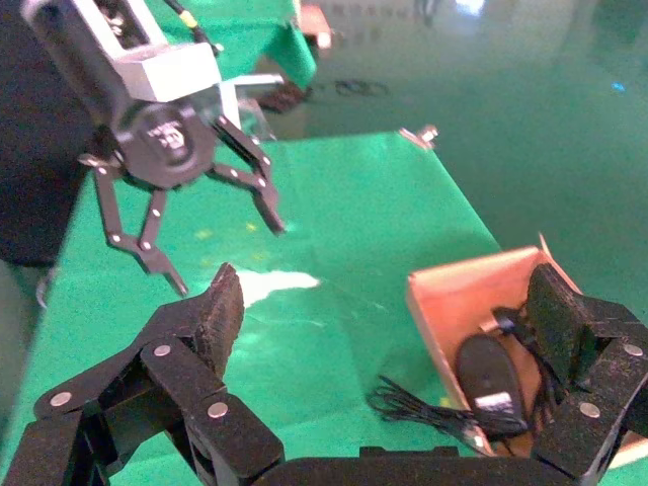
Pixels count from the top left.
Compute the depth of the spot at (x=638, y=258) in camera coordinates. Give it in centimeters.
About 158.8 cm.

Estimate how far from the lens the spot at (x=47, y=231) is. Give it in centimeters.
About 98.7 cm.

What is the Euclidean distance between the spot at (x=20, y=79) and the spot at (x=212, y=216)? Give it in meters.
About 0.464 m.

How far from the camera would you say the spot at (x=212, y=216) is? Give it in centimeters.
About 67.8 cm.

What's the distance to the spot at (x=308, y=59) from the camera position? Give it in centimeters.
About 173.5 cm.

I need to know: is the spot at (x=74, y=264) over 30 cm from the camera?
Yes.

